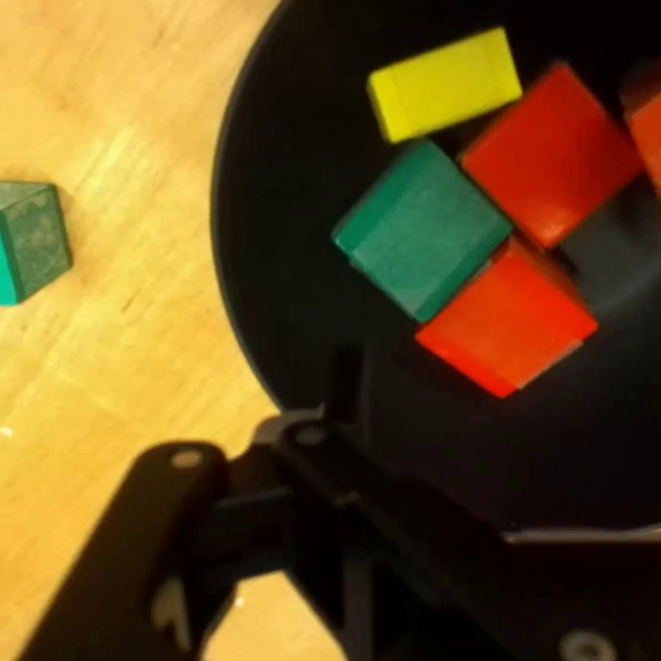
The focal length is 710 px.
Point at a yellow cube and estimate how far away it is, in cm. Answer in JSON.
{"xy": [445, 86], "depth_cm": 16.6}
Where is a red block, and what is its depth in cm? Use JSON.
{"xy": [552, 161], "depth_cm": 18.7}
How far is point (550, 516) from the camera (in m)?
0.208
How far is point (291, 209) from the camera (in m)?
0.201
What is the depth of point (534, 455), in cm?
22.4
